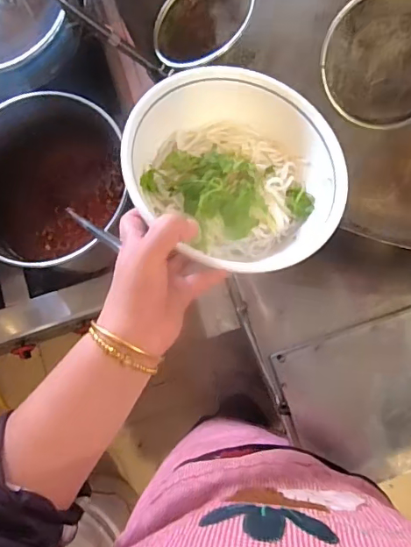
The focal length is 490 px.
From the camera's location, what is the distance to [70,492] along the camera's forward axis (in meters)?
0.393

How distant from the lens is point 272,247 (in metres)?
0.453

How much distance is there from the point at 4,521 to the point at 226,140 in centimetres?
35.2

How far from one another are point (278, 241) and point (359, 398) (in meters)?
0.252

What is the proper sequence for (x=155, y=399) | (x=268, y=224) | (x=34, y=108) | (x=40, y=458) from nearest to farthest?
(x=40, y=458)
(x=268, y=224)
(x=34, y=108)
(x=155, y=399)

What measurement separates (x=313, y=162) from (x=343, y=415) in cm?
30.7

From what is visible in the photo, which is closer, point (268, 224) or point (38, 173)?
point (268, 224)

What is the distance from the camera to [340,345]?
59.6 centimetres

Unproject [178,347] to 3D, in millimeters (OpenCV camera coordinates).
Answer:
(-76, 210, 1404)

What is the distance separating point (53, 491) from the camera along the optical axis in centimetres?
38.4

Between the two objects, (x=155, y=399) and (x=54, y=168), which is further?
(x=155, y=399)

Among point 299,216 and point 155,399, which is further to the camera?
point 155,399

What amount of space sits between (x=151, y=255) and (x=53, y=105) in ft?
2.114

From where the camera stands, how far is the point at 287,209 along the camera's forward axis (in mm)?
453

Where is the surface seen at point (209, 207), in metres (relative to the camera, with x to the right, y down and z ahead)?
(0.004, -0.058, 0.431)

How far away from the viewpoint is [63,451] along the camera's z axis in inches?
15.14

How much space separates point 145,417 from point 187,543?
3.806 feet

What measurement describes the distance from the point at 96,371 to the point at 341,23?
44.1 cm

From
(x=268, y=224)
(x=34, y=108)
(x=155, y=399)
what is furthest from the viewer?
(x=155, y=399)

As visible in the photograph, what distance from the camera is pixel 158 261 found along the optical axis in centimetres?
36.9

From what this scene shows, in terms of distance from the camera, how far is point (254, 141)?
46.3 cm

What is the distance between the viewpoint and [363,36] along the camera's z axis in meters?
0.532

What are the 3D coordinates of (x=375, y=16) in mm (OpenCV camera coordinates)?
(185, -279, 522)
